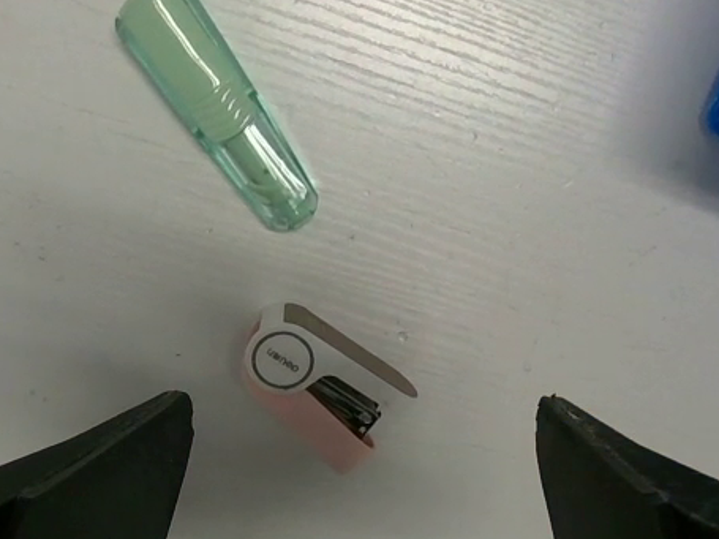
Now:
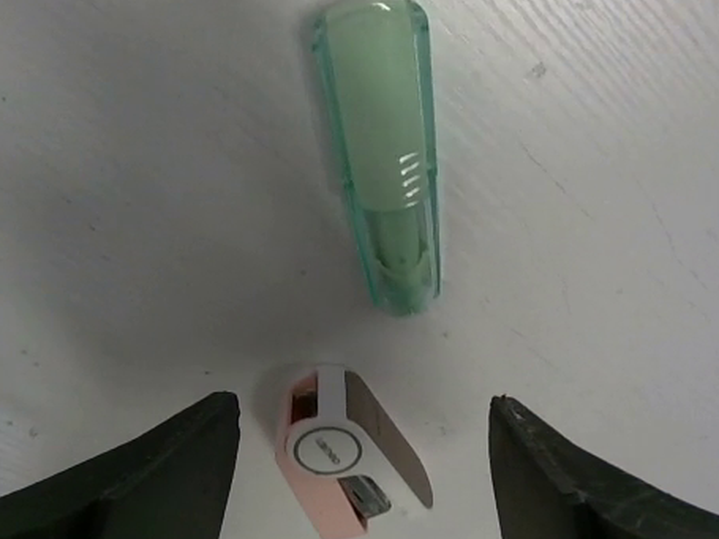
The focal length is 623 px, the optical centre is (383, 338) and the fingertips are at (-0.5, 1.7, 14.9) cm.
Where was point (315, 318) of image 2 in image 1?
[238, 266]
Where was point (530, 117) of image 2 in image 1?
[313, 29]
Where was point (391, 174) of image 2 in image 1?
[216, 105]
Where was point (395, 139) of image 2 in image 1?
[205, 76]
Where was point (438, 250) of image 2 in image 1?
[295, 157]
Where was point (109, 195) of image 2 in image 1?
[42, 226]
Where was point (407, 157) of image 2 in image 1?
[220, 86]
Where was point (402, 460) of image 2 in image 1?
[358, 353]
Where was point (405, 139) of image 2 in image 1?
[212, 74]
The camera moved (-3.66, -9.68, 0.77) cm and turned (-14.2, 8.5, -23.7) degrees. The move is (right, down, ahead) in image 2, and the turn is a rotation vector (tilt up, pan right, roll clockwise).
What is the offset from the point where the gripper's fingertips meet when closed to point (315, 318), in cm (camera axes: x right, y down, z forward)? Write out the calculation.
Same point in image 1: (238, 266)
Lens distortion: small
With the camera's turn undone = (238, 266) rotated by (14.2, -8.5, 23.7) degrees = (205, 18)
Parallax in y = 18 - 318 = -300 px
Pixels from centre = 18 - 338 = -320 px
Depth = (focal length * move down - pixels from centre * move ahead) / parallax = (623 * (-9.68) - (-320) * 0.77) / (-300) = (-6030.64 - (-246.4)) / (-300) = -5784.24 / (-300) = 19.3 cm
Right of the camera = (x - centre x) * depth / focal length = (315 - 383) * 19.3 / 623 = -2.1 cm
Down from the camera = (y - centre y) * depth / focal length = (318 - 338) * 19.3 / 623 = -0.6 cm
From the fingertips = (right, down, depth) - fingertips = (-2.1, -0.6, 19.3) - (-0.5, 1.7, 14.9) = (-1.6, -2.3, 4.4) cm
Between the fingers? no
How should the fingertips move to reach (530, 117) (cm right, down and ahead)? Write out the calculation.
Same point in image 1: (313, 29)
Lens distortion: small
With the camera's turn undone = (313, 29) rotated by (14.2, -8.5, 23.7) degrees = (392, -221)
Parallax in y = -221 - 117 = -338 px
Pixels from centre = -221 - 338 = -559 px
Depth = (focal length * move down - pixels from centre * move ahead) / parallax = (623 * (-9.68) - (-559) * 0.77) / (-338) = (-6030.64 - (-430.43)) / (-338) = -5600.21 / (-338) = 16.6 cm
Right of the camera = (x - centre x) * depth / focal length = (530 - 383) * 16.6 / 623 = 3.9 cm
Down from the camera = (y - centre y) * depth / focal length = (117 - 338) * 16.6 / 623 = -5.9 cm
From the fingertips = (right, down, depth) - fingertips = (3.9, -5.9, 16.6) - (-0.5, 1.7, 14.9) = (4.4, -7.6, 1.7) cm
Between the fingers? no
